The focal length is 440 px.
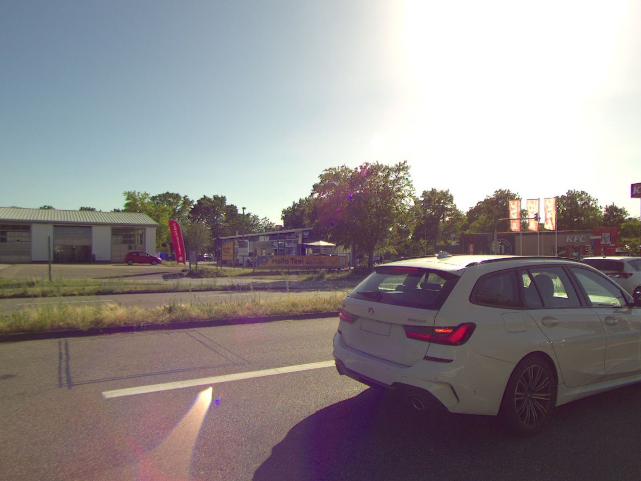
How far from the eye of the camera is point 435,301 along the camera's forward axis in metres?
3.41

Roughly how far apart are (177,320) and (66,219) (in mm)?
48748

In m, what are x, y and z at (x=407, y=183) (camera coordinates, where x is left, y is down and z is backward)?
(-6.55, -4.19, -33.36)

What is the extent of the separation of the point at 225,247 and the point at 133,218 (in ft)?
81.5

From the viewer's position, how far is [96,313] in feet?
25.8

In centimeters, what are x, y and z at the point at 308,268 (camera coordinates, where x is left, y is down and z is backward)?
(95, 215, -3522)

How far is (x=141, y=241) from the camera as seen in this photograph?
2130 inches

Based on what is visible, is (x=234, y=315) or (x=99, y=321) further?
(x=234, y=315)

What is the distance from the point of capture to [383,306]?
12.0 ft

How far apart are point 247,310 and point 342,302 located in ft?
17.8

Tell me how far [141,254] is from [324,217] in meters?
26.9

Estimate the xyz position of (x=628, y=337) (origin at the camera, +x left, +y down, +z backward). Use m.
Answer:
(-3.12, 0.95, -4.48)

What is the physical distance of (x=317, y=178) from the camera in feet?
110

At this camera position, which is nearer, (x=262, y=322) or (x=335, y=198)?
(x=262, y=322)

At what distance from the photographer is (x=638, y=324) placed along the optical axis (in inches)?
182

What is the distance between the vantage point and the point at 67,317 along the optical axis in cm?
758

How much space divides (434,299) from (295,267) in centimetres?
3167

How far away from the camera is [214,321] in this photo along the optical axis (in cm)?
868

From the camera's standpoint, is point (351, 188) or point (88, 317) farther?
point (351, 188)

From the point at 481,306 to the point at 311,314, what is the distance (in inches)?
257

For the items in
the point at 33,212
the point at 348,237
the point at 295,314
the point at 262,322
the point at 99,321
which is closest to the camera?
the point at 99,321

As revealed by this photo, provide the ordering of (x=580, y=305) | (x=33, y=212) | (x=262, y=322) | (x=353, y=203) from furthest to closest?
(x=33, y=212) → (x=353, y=203) → (x=262, y=322) → (x=580, y=305)

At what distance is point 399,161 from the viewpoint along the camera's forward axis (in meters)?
33.0
